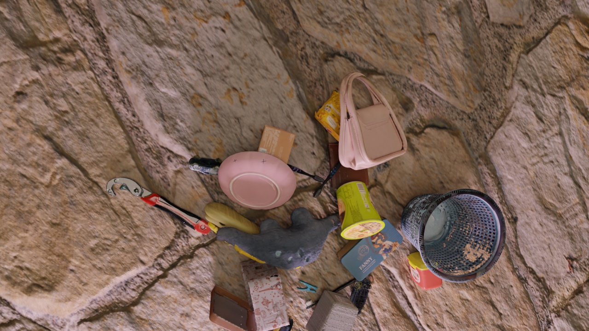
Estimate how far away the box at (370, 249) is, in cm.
112.9
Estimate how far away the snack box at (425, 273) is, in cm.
114.9
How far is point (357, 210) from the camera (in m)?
1.021
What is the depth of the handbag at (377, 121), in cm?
104.1
